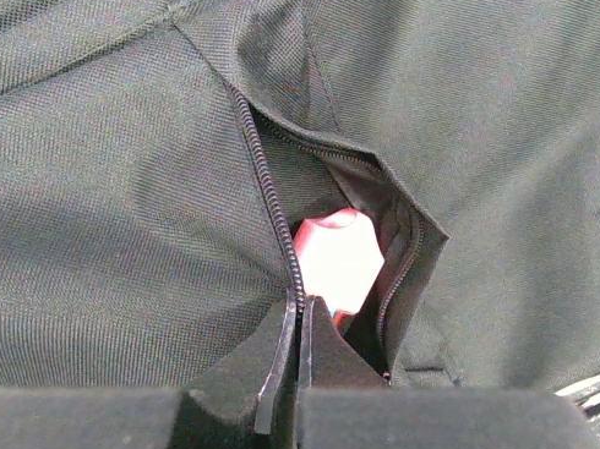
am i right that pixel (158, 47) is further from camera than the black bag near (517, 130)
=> no
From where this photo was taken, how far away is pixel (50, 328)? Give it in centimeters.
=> 16.2
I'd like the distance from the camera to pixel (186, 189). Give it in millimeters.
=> 169
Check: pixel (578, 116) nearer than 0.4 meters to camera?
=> yes
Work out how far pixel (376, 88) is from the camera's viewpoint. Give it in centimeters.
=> 18.7
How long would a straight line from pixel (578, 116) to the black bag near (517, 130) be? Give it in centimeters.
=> 3.2
